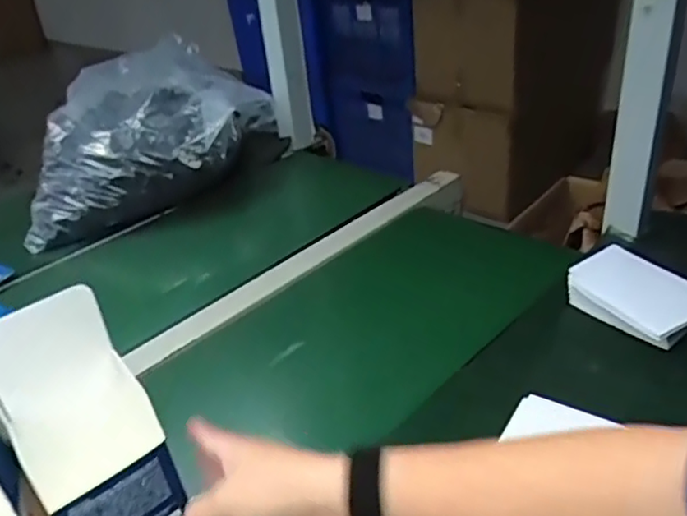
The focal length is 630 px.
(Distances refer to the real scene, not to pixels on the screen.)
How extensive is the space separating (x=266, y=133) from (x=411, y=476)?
811 millimetres

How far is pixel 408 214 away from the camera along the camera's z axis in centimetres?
88.3

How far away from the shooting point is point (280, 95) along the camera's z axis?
3.282 ft

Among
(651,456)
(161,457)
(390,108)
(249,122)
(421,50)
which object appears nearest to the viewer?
(651,456)

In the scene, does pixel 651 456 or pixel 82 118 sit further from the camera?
pixel 82 118

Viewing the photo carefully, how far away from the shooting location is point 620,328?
59.7 cm

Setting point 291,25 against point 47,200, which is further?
point 291,25

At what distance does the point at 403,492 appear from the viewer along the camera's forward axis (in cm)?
34.7

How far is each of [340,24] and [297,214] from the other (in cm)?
122.0

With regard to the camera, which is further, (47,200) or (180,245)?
(180,245)

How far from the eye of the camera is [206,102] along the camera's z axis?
2.964 feet

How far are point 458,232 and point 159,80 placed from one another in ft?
1.66

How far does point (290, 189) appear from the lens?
41.89 inches

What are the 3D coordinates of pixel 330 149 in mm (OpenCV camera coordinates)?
(-22, -190, 1104)

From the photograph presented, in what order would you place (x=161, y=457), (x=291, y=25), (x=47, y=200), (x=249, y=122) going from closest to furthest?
(x=161, y=457)
(x=47, y=200)
(x=291, y=25)
(x=249, y=122)

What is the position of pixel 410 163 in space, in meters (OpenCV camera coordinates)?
(0.241, -0.339, 2.259)

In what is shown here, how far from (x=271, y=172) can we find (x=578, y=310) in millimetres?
560

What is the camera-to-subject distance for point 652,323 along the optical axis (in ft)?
1.84

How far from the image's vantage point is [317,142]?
1.06 m

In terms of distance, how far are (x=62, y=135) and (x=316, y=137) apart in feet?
1.32

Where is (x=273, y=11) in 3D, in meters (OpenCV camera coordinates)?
(-0.103, -0.361, 0.921)

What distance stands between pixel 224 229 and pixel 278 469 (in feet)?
2.35

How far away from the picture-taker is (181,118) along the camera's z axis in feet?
2.83
